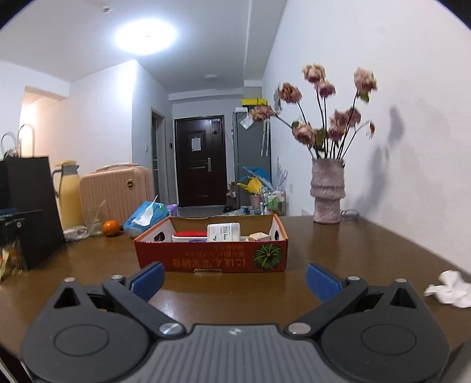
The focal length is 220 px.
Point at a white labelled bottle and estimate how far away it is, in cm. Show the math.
Location: (224, 232)
Endpoints: (207, 233), (240, 232)
Apparent span = sqrt((240 - 207)^2 + (233 - 232)^2) = 33 px
Actual span: about 8.4 cm
Distance = focal length * actual span / apparent span = 220 * 8.4 / 33 = 56.0 cm
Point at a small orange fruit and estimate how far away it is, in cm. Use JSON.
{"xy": [110, 228], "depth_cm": 69.0}
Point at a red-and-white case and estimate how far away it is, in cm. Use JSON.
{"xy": [190, 234], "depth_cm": 60.2}
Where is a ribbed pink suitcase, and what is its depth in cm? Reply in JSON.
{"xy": [117, 191], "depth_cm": 73.6}
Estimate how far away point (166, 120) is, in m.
4.225
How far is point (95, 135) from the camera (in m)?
2.629
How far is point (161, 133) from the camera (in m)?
4.103
